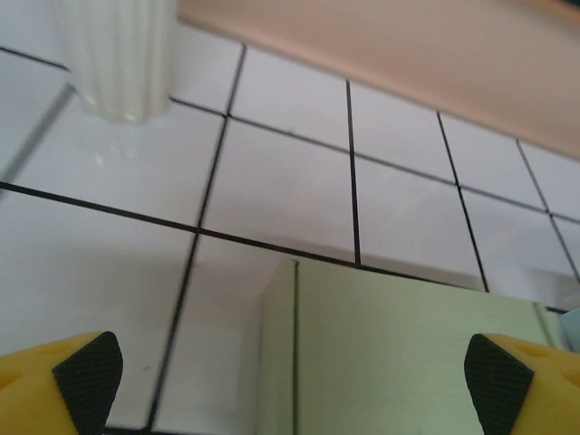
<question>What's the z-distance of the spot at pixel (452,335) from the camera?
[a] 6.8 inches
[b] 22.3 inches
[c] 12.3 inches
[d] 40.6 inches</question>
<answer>a</answer>
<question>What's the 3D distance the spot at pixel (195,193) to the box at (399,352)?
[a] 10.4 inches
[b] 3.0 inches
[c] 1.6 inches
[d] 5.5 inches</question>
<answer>d</answer>
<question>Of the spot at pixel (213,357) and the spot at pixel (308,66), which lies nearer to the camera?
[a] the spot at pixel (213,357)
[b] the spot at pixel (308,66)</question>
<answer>a</answer>
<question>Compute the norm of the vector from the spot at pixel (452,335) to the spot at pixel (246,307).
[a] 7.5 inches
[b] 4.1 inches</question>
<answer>b</answer>
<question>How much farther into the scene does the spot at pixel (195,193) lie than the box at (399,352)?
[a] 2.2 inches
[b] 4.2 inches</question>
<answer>a</answer>
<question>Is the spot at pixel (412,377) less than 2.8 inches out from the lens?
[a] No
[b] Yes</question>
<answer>a</answer>
